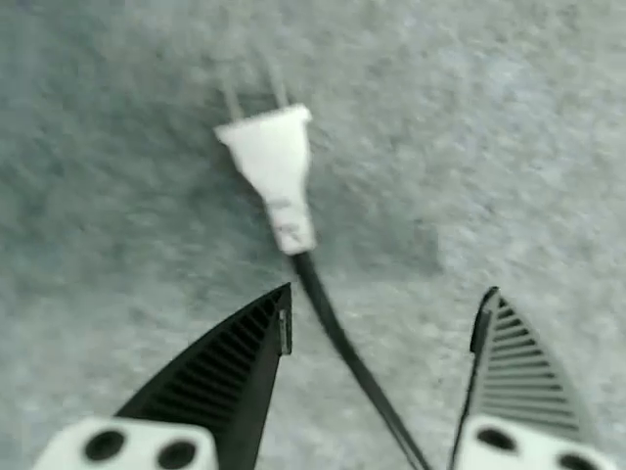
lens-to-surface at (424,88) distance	12.6 cm
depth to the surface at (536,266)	13.4 cm
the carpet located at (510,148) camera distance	13.0 cm
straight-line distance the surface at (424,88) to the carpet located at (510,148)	3.1 cm
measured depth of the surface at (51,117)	11.3 cm
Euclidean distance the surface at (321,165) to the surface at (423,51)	4.3 cm
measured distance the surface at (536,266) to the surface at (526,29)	6.9 cm
